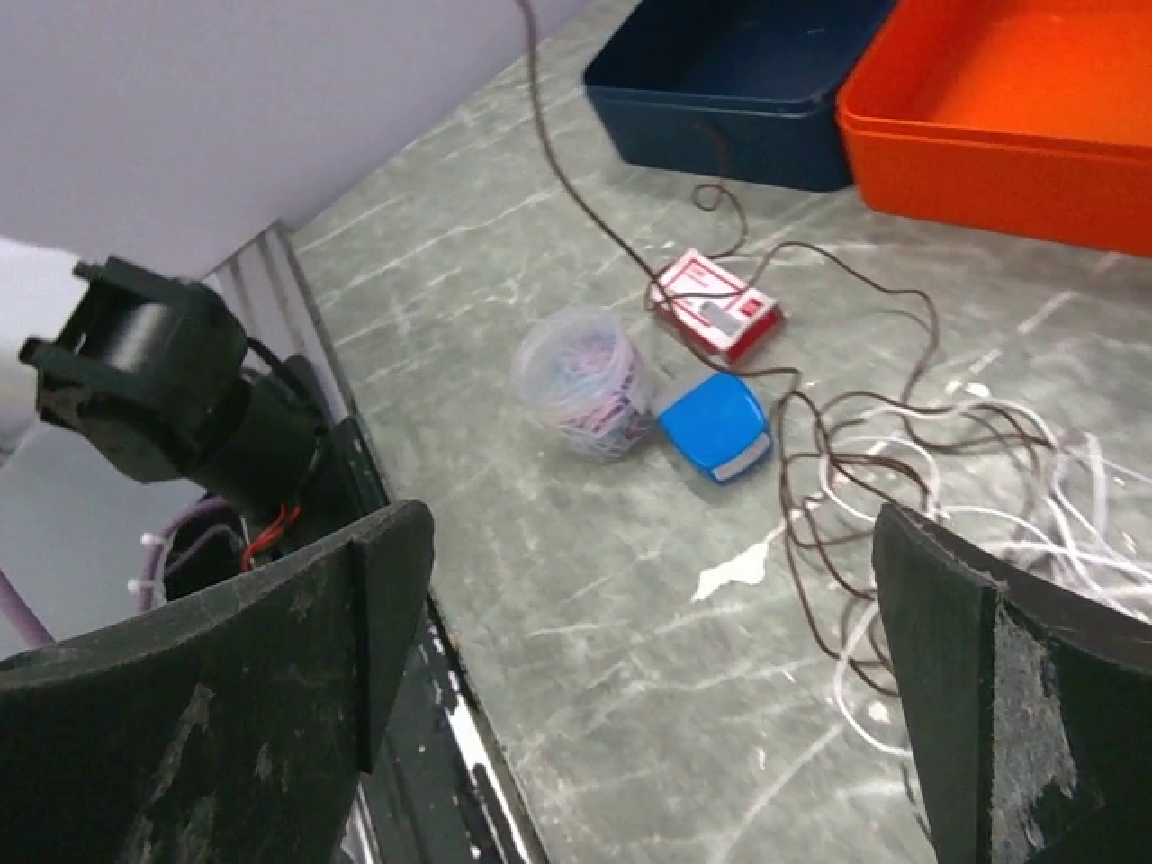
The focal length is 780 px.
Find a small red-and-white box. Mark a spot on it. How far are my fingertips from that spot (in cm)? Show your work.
Where the fingertips would meet: pixel (649, 527), depth ≈ 14.9 cm
Small red-and-white box: pixel (726, 314), depth ≈ 39.2 cm
Forward = object depth - fingertip depth = 39.2 - 14.9 = 24.3 cm
Right of the fingertips ≈ 2.9 cm
Down from the fingertips ≈ -7.6 cm
Straight-line distance = √(forward² + right² + down²) = √(24.3² + 2.9² + (-7.6)²) = 25.6 cm
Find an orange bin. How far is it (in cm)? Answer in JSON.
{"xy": [1001, 81], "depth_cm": 42.5}
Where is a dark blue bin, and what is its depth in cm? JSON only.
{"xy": [715, 71], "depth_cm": 53.6}
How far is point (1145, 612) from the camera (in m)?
0.27
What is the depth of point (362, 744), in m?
0.12
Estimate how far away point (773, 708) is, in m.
0.30
